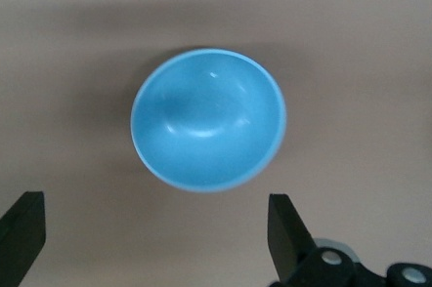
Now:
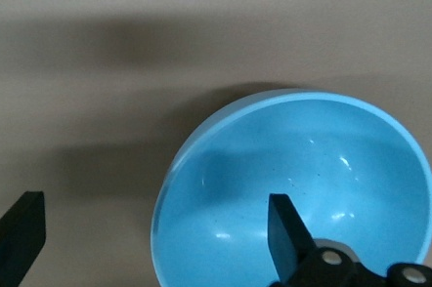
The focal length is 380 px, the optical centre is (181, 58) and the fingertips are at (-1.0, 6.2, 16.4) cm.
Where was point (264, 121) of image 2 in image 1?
[191, 66]
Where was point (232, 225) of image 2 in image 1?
[178, 129]
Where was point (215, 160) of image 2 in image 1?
[166, 90]
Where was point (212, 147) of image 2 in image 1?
[164, 82]
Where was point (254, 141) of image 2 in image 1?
[188, 78]
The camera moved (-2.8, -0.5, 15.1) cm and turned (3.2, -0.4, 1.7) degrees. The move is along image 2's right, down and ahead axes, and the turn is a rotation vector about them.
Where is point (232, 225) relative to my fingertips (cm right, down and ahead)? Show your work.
Same point in image 1: (178, 129)
Lens distortion: small
With the camera's turn undone = (178, 129) rotated by (-3.2, 0.4, -1.7) degrees = (183, 151)
Disparity in y = 151 - 225 = -74 px
Pixels from centre = 151 - 58 = 93 px
Depth = (focal length × move down - pixels from centre × move ahead) / disparity = (380 × (-0.5) - 93 × 15.1) / (-74) = (-190 - 1404.3) / (-74) = -1594.3 / (-74) = 21.5 cm
Right of the camera = (x - centre x) × depth / focal length = (232 - 181) × 21.5 / 380 = 2.9 cm
Down from the camera = (y - centre y) × depth / focal length = (225 - 58) × 21.5 / 380 = 9.4 cm
From the fingertips = (right, down, depth) - fingertips = (2.9, 9.4, 21.5) - (-1.0, 6.2, 16.4) = (3.9, 3.2, 5.1) cm
Would the fingertips close on that exact spot? no
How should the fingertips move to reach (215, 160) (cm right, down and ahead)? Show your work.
Same point in image 1: (166, 90)
Lens distortion: small
With the camera's turn undone = (166, 90) rotated by (-3.2, 0.4, -1.7) degrees = (170, 112)
Disparity in y = 112 - 160 = -48 px
Pixels from centre = 112 - 58 = 54 px
Depth = (focal length × move down - pixels from centre × move ahead) / disparity = (380 × (-0.5) - 54 × 15.1) / (-48) = (-190 - 815.4) / (-48) = -1005.4 / (-48) = 20.9 cm
Right of the camera = (x - centre x) × depth / focal length = (215 - 181) × 20.9 / 380 = 1.9 cm
Down from the camera = (y - centre y) × depth / focal length = (160 - 58) × 20.9 / 380 = 5.6 cm
From the fingertips = (right, down, depth) - fingertips = (1.9, 5.6, 20.9) - (-1.0, 6.2, 16.4) = (2.9, -0.6, 4.5) cm
Would the fingertips close on that exact spot? no
